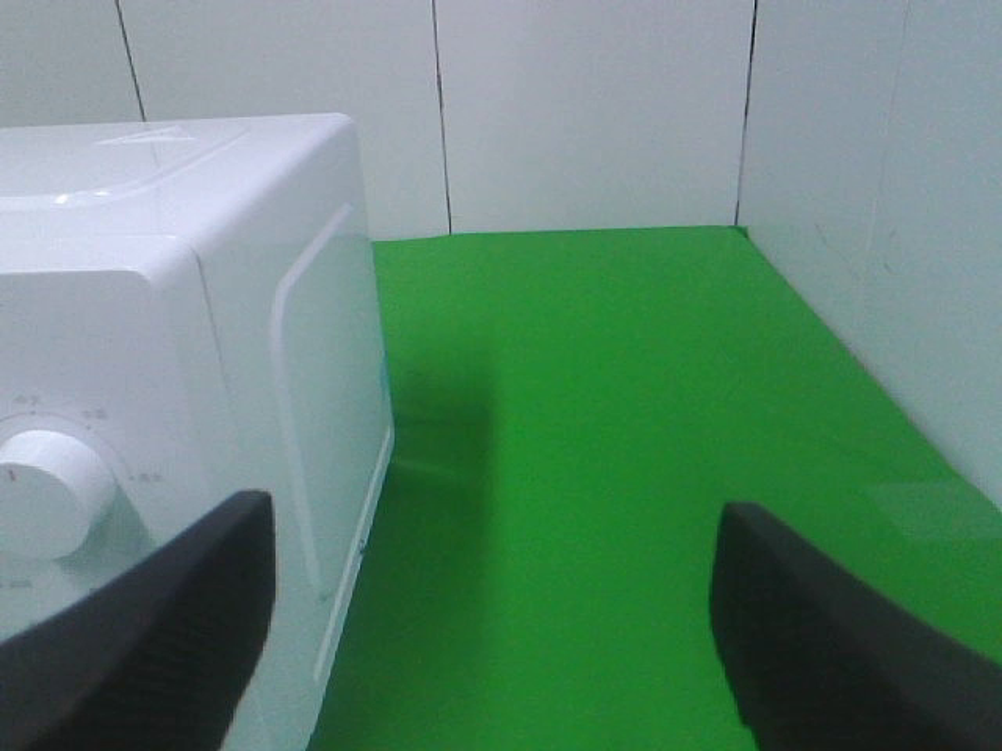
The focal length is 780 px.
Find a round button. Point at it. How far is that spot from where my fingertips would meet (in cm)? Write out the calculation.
Where the fingertips would meet: at (502, 550), depth ≈ 12.0 cm
Round button: at (57, 485), depth ≈ 23.1 cm
Forward = object depth - fingertip depth = 23.1 - 12.0 = 11.1 cm
Right of the fingertips ≈ -13.0 cm
Down from the fingertips ≈ 0.9 cm
Straight-line distance = √(forward² + right² + down²) = √(11.1² + (-13.0)² + 0.9²) = 17.1 cm
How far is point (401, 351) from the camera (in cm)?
67.5
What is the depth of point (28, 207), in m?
0.273
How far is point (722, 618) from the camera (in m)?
0.117
